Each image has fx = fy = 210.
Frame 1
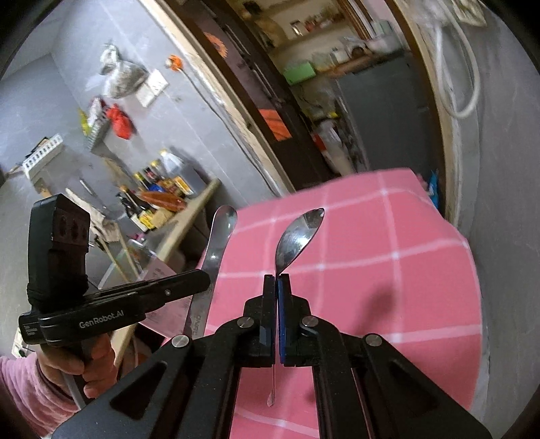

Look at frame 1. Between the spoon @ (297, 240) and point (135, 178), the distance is one hundred nineteen centimetres.
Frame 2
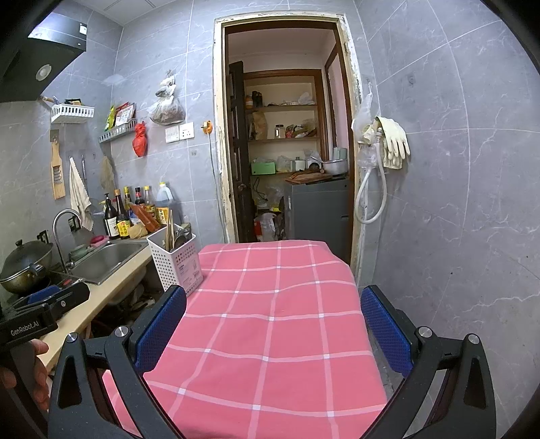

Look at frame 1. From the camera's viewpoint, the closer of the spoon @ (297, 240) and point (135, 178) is the spoon @ (297, 240).
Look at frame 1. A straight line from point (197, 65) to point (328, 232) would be sixty-nine centimetres long.
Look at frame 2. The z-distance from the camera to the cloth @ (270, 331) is thirty-seven centimetres.
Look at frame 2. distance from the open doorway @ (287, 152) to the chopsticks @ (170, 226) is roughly one hundred ninety-nine centimetres
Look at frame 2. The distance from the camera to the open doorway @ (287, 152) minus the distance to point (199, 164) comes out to one hundred twenty-five centimetres.
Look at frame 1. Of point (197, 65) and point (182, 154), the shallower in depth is point (197, 65).
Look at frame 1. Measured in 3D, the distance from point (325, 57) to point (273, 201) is one hundred sixty-seven centimetres.
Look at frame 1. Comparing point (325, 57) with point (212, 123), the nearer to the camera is point (212, 123).
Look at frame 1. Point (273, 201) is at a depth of forty-six centimetres.
